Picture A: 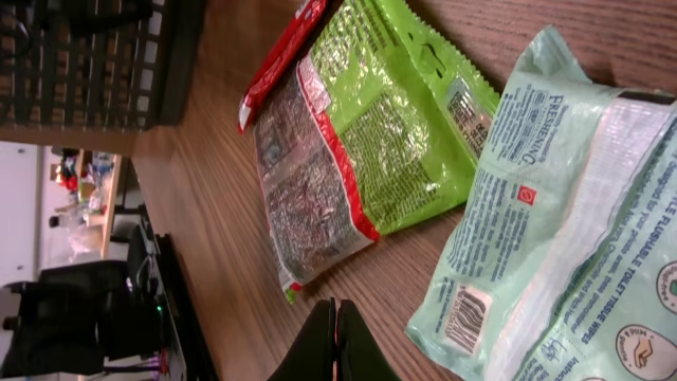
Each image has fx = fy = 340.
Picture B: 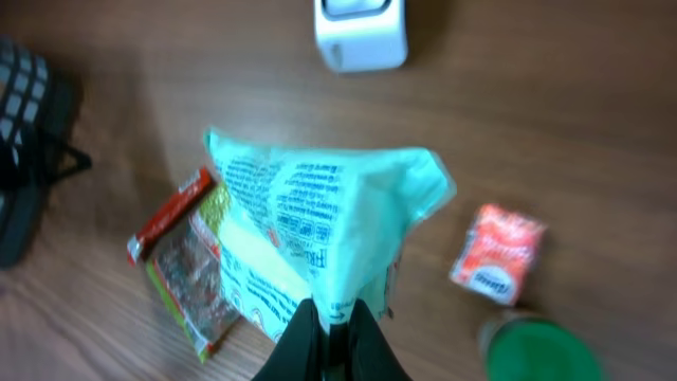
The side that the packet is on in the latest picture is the right.
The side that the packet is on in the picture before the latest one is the right.
